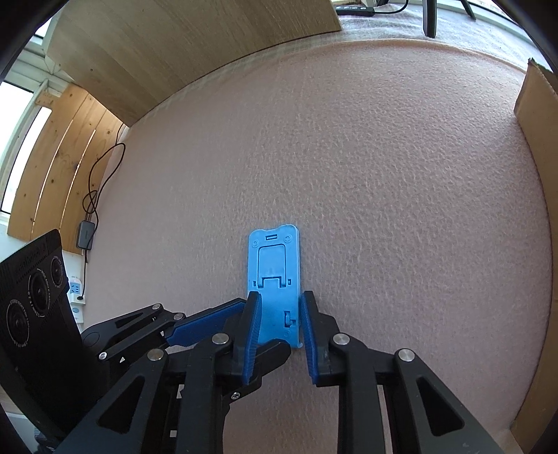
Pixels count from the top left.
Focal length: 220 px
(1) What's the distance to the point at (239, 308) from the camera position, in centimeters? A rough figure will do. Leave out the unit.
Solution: 14
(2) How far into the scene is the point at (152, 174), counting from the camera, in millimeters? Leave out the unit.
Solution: 255
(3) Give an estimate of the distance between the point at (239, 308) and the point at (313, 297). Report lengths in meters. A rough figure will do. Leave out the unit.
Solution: 0.05
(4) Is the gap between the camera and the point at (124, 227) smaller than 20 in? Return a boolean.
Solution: True
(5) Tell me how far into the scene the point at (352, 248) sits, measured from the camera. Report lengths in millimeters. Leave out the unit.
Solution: 120
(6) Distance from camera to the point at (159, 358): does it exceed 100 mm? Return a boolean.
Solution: False
